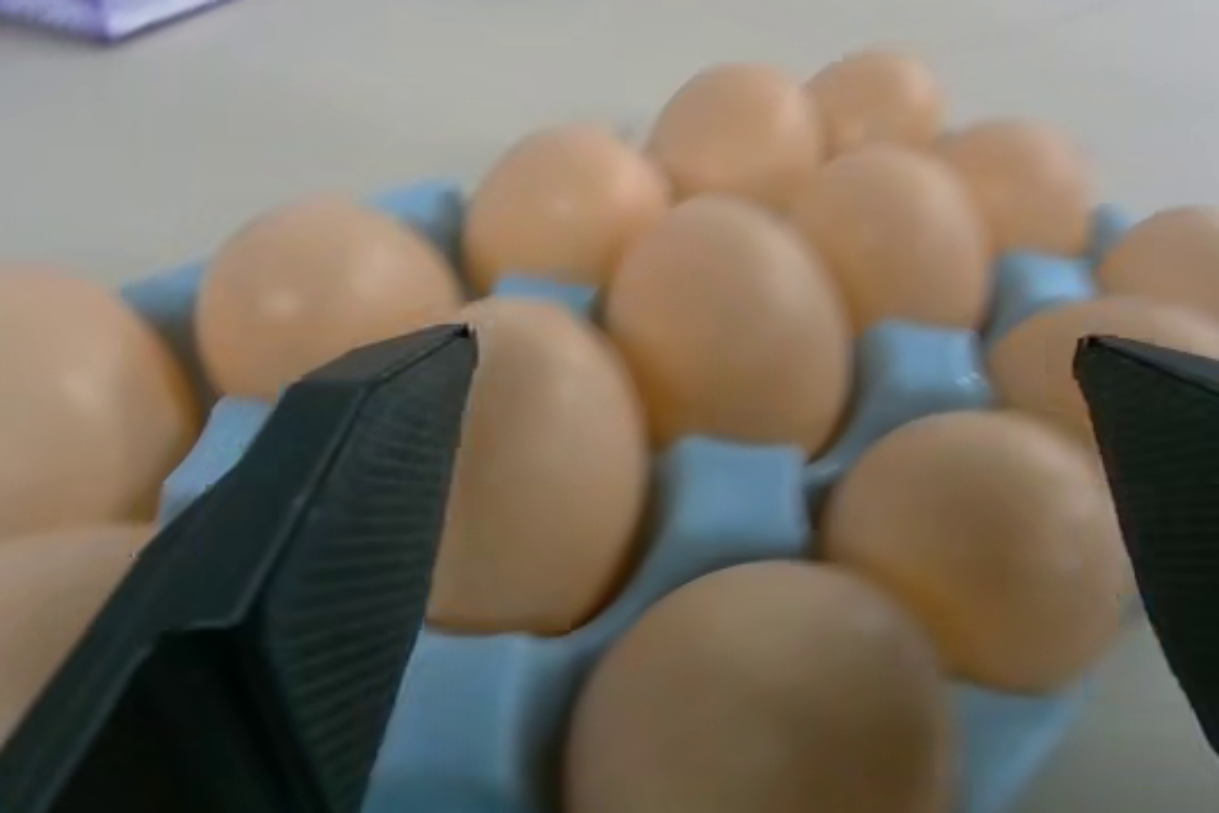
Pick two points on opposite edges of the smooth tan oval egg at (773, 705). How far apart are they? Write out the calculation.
True size ≈ 4.2 cm
Edge pixels: (578, 705), (943, 705)
Size in the image = 943 − 578 = 365 px
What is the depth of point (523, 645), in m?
0.112
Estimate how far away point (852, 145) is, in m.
0.226
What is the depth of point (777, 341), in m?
0.144
